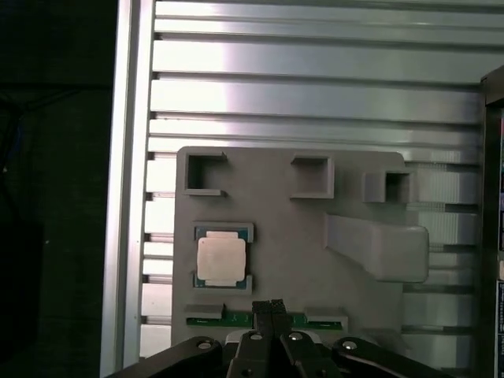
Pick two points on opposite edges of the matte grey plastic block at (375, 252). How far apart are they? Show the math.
True span: about 2.8 cm
Endpoints: (373, 276), (379, 222)
Span in the image = sqrt((379 - 373)^2 + (276 - 222)^2) = 54 px
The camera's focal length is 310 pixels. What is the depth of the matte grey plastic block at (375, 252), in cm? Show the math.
Distance from the camera = focal length * true span / span in the image = 310 * 2.8 / 54 = 16.1 cm
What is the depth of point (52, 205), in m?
1.152
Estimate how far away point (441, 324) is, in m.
0.301
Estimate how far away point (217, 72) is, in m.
0.309
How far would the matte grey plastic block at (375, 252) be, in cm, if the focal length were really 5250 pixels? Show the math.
Distance from the camera = focal length * true span / span in the image = 5250 * 2.8 / 54 = 272.2 cm
